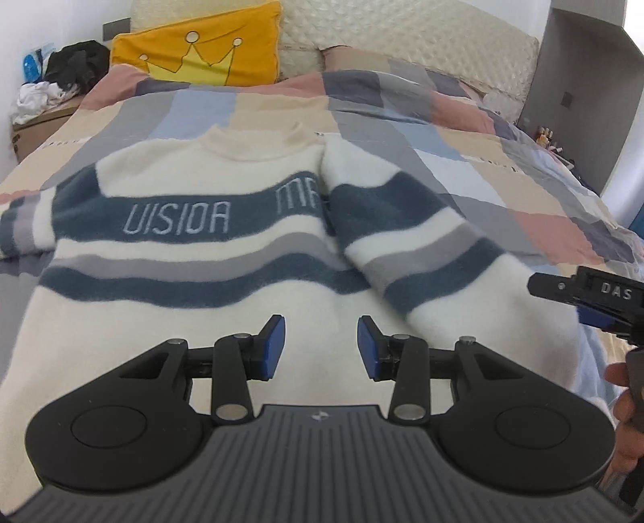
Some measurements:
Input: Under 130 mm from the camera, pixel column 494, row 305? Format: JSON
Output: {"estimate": false}
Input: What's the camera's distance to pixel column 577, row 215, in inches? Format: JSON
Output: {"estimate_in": 22.6}
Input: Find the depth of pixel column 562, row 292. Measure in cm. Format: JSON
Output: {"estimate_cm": 16.2}
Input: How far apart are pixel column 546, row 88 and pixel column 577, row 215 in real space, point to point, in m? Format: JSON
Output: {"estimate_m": 1.007}
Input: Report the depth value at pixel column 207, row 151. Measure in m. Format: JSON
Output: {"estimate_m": 0.449}
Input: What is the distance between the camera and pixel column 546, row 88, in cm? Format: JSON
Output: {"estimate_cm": 104.6}
